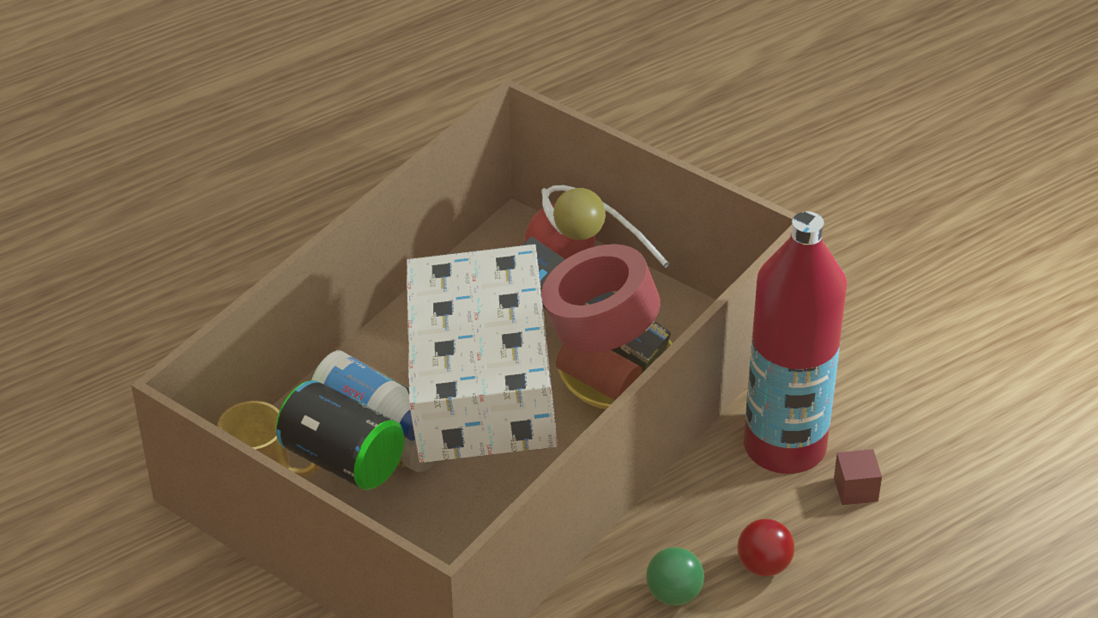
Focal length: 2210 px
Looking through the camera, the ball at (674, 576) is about 7.0 feet away.
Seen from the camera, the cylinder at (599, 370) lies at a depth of 7.6 feet.
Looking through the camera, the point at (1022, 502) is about 7.4 feet away.
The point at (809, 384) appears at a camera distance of 7.2 feet.
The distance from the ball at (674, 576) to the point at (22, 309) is 2.7 feet.
